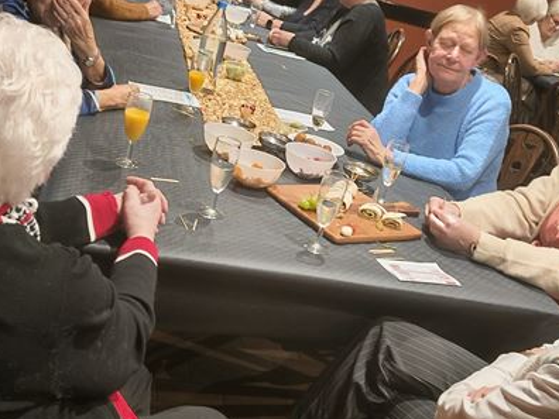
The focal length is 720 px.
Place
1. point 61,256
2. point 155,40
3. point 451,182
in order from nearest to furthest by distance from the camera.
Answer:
point 61,256
point 451,182
point 155,40

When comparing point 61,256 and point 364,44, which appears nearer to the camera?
point 61,256

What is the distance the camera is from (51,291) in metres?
0.90

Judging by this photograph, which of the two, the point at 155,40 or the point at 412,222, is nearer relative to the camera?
the point at 412,222

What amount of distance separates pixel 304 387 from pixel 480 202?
0.86 m

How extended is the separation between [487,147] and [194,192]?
1.12 metres

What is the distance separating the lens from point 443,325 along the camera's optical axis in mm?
1678

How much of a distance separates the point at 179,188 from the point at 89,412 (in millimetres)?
696

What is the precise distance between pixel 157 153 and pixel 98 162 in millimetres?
188

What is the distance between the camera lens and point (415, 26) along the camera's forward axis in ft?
23.3

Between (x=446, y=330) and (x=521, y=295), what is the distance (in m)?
0.19

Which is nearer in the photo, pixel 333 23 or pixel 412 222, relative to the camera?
pixel 412 222

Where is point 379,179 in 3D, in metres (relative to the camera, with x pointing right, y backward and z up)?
(0.29, -2.07, 0.09)

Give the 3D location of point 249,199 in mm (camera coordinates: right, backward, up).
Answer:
(-71, -1696, 24)

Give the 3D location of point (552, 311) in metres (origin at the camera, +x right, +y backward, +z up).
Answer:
(0.60, -1.60, -0.22)

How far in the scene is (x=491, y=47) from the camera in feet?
17.4

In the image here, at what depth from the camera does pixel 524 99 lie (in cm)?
515

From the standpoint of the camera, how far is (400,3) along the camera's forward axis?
22.8 ft

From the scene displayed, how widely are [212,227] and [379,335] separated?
432 millimetres

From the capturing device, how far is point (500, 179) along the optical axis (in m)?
3.56

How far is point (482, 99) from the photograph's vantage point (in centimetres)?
243

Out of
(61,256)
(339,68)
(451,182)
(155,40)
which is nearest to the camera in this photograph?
(61,256)

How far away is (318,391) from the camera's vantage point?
65.6 inches
